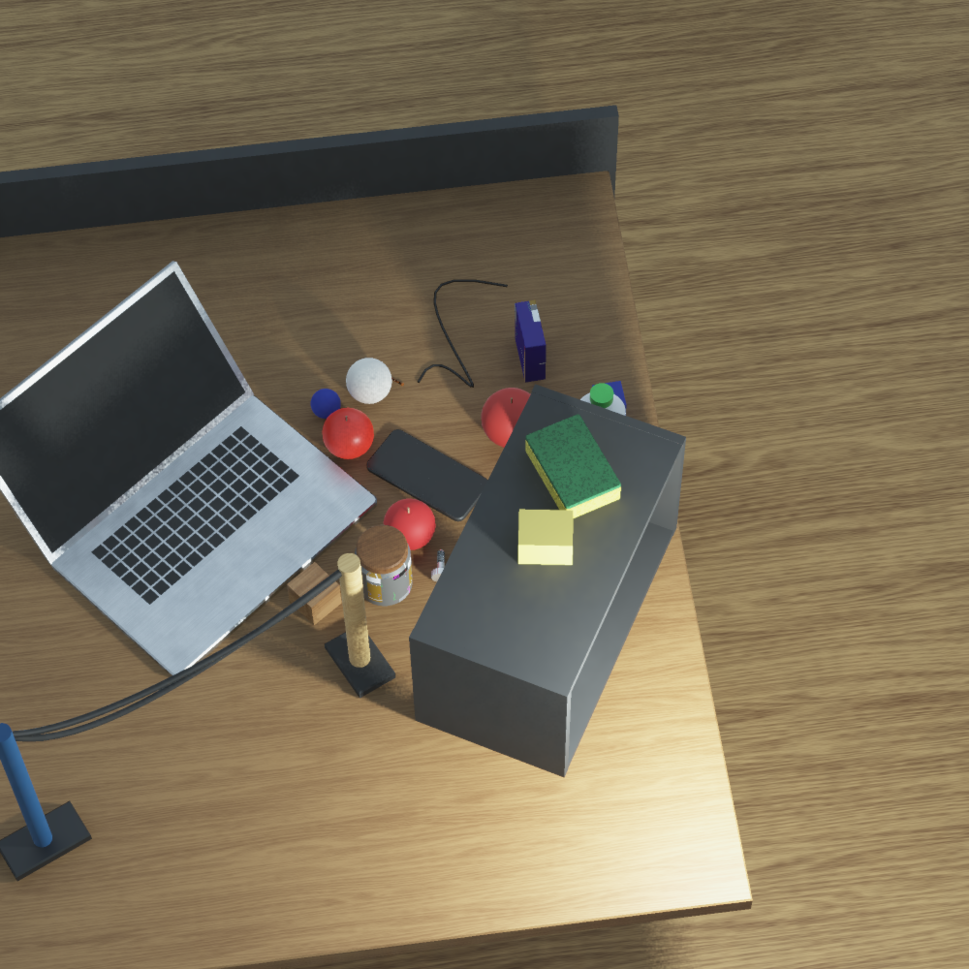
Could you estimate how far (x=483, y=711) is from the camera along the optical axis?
10.014ft

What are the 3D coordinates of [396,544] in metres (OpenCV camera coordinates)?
(-0.109, 0.074, 3.175)

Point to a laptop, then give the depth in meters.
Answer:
(167, 477), 3.328 meters

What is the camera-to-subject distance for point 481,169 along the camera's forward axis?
355.7 centimetres

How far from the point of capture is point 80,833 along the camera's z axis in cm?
306.5

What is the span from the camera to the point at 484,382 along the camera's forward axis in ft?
11.20

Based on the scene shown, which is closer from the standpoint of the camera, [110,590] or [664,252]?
[110,590]

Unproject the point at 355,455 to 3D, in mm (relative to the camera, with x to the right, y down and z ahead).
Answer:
(-168, -37, 3325)

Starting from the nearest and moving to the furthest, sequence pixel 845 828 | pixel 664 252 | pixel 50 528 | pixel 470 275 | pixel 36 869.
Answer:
pixel 36 869 < pixel 50 528 < pixel 470 275 < pixel 845 828 < pixel 664 252

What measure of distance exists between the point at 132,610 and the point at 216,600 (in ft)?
0.35

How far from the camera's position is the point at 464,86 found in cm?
452.0

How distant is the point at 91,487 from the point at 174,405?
155 millimetres

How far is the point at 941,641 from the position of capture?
12.912 feet

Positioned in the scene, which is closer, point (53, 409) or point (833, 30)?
point (53, 409)

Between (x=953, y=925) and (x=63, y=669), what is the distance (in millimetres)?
1364

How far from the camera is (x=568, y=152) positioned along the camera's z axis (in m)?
3.55

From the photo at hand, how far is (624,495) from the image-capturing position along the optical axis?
120.65 inches

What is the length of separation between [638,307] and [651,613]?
3.728 ft
